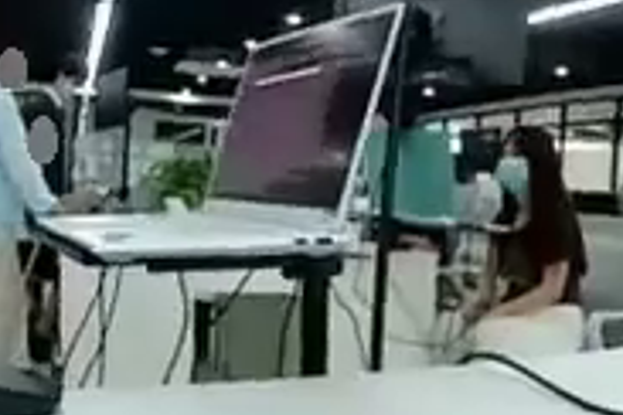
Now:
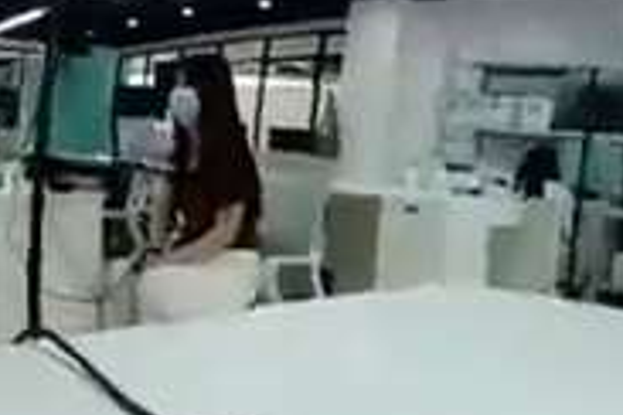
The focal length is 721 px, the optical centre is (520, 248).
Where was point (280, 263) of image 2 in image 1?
[604, 317]
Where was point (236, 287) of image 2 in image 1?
[564, 337]
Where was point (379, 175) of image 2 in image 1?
out of view
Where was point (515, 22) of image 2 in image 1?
out of view
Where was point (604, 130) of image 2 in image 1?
out of view
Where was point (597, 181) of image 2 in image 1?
out of view
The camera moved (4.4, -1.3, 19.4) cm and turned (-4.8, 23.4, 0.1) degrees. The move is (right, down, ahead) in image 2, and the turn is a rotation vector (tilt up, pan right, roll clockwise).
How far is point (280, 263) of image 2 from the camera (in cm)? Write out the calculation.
Match in image 1: (604, 317)
Lens distortion: too large to triangulate
Depth by eye ≈ 226.4 cm
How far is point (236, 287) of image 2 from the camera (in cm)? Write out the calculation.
Match in image 1: (564, 337)
Lens distortion: too large to triangulate
Depth by eye ≈ 198.9 cm
